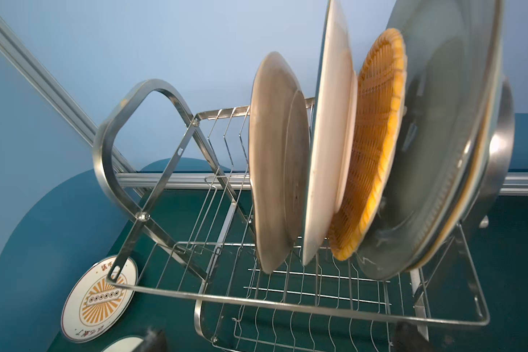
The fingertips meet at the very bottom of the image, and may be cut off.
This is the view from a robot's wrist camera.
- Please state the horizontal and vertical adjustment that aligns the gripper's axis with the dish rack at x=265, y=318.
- It's 0.011 m to the left and 0.337 m down in the gripper's frame.
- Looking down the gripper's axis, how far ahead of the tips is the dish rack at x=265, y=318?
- Looks like 0.278 m.
